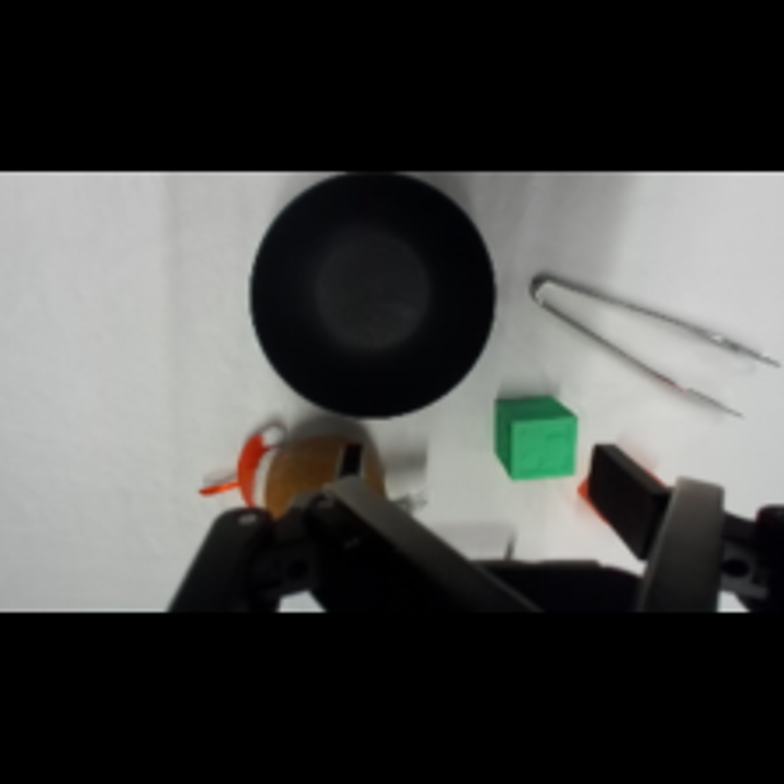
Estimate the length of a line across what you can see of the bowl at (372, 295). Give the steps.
Real size ~ 17.8 cm
Opposite edges: (250, 297), (495, 297)
Size in the image = 495 - 250 = 245 px
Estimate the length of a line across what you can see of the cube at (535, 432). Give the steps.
Real size ~ 7.3 cm
Opposite edges: (535, 397), (535, 477)
Size in the image = 477 - 397 = 80 px
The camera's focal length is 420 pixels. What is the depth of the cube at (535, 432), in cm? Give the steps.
Depth = focal length * real size / size in the image = 420 * 7.3 / 80 = 38.3 cm
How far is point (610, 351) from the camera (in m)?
0.391
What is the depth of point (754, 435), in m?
0.428
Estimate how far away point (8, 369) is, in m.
0.358
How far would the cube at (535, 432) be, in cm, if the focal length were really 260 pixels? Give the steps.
Depth = focal length * real size / size in the image = 260 * 7.3 / 80 = 23.7 cm
